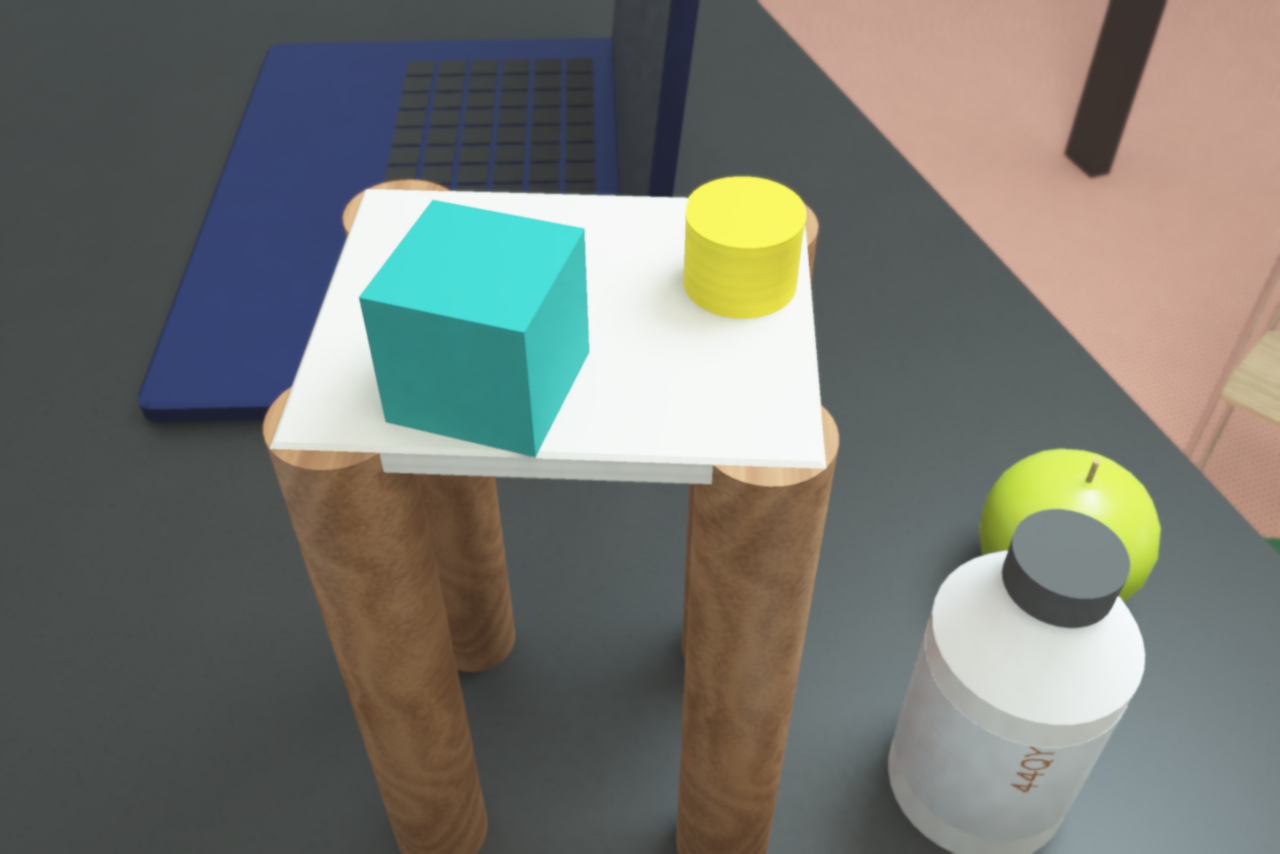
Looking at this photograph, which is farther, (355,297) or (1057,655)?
(1057,655)

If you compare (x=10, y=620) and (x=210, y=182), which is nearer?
(x=10, y=620)

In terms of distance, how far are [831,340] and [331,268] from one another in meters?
0.242

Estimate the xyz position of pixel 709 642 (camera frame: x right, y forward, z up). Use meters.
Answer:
(0.016, 0.279, -0.051)

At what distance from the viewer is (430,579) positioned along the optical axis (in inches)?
11.02

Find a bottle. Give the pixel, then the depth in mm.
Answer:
(1017, 687), 314 mm

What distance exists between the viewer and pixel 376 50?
718 mm

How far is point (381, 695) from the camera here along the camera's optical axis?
0.296 meters

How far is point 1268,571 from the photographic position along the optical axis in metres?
0.454

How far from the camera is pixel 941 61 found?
8.668 feet

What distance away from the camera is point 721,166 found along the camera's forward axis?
0.651 meters

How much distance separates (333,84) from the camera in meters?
0.689

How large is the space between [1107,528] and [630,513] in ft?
0.677

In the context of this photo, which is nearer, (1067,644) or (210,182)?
(1067,644)

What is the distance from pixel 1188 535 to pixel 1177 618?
0.043 m

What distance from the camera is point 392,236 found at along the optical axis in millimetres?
289

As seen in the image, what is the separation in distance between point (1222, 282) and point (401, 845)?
6.837 ft

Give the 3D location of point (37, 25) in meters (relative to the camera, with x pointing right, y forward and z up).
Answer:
(-0.393, 0.766, 0.262)
